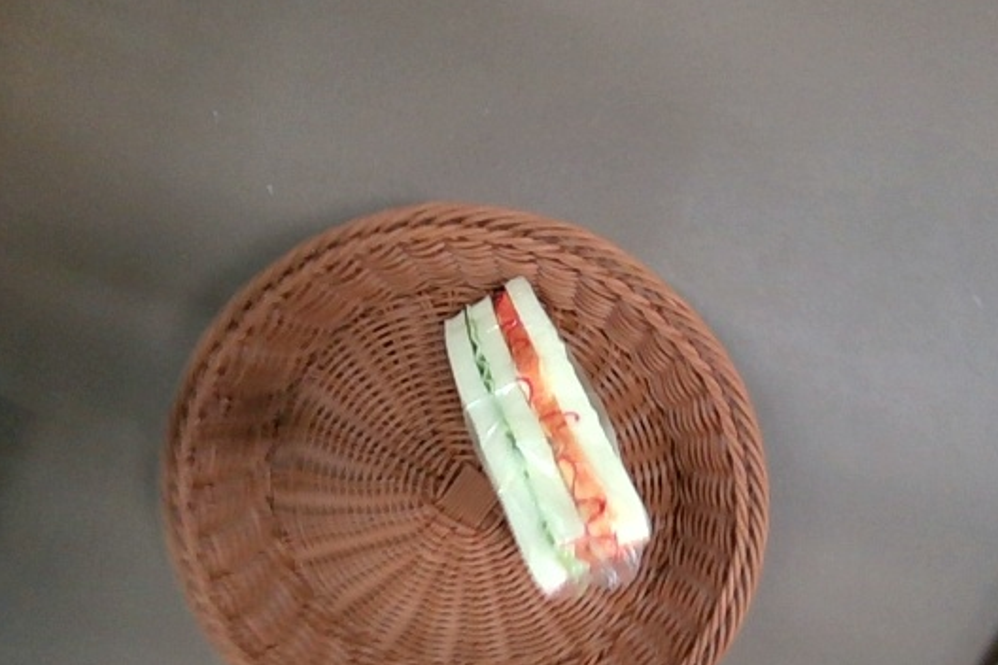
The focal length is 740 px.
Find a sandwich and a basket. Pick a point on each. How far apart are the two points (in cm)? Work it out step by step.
Sandwich: at (545, 437), depth ≈ 30.9 cm
Basket: at (309, 543), depth ≈ 39.5 cm
Difference in the image plane ≈ 14.1 cm
Depth difference = 39.5 - 30.9 = 8.6 cm
Total distance = √(difference in the image plane² + depth difference²) = √(14.1² + 8.6²) = 16.5 cm
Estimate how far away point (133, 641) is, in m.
0.42
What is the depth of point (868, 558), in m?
0.41
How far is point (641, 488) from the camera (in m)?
0.38
